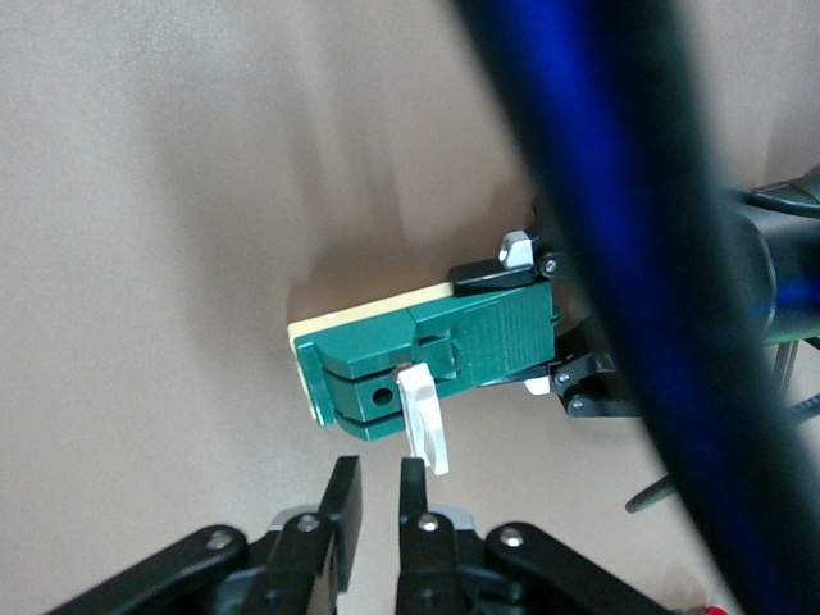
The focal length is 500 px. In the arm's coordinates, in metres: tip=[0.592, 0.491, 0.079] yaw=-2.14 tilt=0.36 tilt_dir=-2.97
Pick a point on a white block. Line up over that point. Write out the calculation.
White block: pixel (424, 429)
Where the gripper would land: (359, 418)
Gap right in the image ≈ 0.022 m
Gap up in the image ≈ 0.002 m
Image right, in the arm's axes = (cos(yaw), sin(yaw)) = (cos(-2.14), sin(-2.14)) = (-0.539, -0.842)
Image up, in the arm's axes = (-sin(yaw), cos(yaw)) = (0.842, -0.539)
Move = gap right × image right + gap up × image up = 0.022 × (-0.539, -0.842) + 0.002 × (0.842, -0.539) = (-0.010, -0.020) m
Goal = tip + move = (0.592, 0.491) + (-0.010, -0.020) = (0.582, 0.471) m
Distance to move = √((-0.010)² + (-0.020)²) = 0.022 m
Already lined up (within 0.02 m)? 0.022 ≥ 0.02, so no
